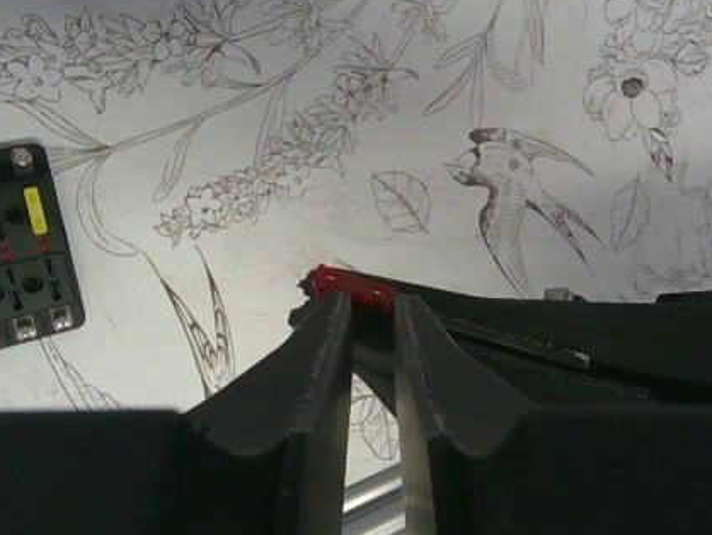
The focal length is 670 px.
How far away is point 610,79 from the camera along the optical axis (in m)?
0.456

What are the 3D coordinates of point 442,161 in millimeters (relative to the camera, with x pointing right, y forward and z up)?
(52, 398, 64)

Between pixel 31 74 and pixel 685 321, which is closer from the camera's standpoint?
pixel 685 321

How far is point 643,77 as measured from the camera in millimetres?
470

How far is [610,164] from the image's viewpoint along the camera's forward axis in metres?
0.465

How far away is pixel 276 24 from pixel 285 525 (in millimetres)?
317

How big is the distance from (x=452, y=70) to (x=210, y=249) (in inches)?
7.05

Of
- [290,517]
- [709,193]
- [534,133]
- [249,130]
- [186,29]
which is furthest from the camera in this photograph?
[709,193]

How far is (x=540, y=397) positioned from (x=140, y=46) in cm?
25.4

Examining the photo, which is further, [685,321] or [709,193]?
[709,193]

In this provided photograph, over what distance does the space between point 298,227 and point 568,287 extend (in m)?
0.207

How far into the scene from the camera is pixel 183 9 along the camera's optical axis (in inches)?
12.53

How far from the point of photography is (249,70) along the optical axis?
337mm

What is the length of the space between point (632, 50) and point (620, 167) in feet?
0.278

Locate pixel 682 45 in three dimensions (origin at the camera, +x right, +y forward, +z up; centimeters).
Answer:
(24.8, 48.7, 16.9)

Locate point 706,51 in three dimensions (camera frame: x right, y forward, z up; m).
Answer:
(0.274, 0.500, 0.168)

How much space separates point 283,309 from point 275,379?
0.269 m

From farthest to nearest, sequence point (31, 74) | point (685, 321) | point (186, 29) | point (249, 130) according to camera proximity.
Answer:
point (249, 130)
point (186, 29)
point (31, 74)
point (685, 321)

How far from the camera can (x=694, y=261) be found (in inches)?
20.50

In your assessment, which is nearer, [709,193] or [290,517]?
[290,517]

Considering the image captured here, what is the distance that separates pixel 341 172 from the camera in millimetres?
369

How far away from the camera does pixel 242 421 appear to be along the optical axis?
0.260 feet

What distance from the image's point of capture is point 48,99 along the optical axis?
0.297 metres
